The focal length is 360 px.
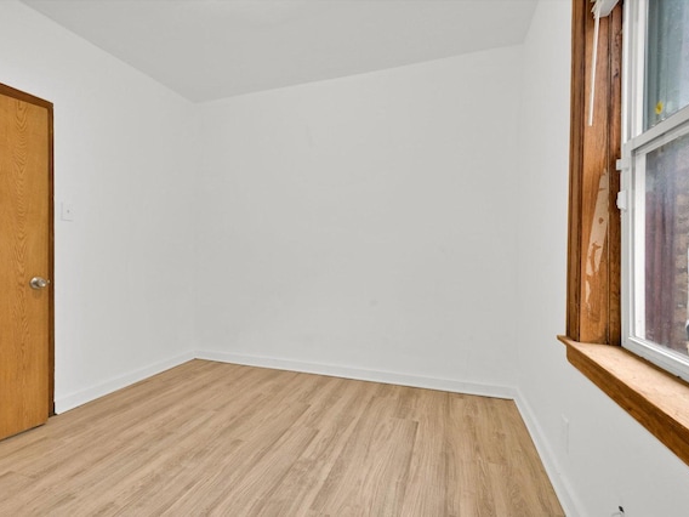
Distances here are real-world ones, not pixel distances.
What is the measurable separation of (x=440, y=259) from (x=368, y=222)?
2.26 feet

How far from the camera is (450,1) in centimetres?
227

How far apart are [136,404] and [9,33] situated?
2.54 metres

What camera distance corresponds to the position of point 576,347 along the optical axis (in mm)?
1399

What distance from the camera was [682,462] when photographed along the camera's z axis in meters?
0.84

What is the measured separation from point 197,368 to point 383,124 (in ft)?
9.34

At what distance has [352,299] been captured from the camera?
10.5 feet

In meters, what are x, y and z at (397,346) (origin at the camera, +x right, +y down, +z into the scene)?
(0.45, 0.76, 3.10)

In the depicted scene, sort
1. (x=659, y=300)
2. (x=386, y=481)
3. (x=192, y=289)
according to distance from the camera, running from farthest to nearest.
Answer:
(x=192, y=289) > (x=386, y=481) > (x=659, y=300)

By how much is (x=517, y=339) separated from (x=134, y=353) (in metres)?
3.15

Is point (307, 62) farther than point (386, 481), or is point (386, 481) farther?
point (307, 62)

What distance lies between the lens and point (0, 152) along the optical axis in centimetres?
201

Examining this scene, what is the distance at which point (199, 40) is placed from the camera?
8.72ft

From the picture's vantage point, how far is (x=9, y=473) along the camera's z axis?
67.0 inches

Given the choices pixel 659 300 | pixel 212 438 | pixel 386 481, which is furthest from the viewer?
pixel 212 438

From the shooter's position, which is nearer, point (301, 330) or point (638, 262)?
point (638, 262)

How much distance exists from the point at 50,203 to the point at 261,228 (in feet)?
5.43

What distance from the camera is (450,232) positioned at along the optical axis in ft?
9.71

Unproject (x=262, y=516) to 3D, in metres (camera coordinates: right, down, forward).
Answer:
(-0.35, 1.09, 1.49)

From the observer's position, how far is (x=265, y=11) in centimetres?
235

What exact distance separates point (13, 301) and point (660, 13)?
132 inches

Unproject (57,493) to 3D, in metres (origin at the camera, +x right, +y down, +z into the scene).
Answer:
(-1.32, 1.08, 1.58)

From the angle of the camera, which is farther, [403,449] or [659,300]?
[403,449]
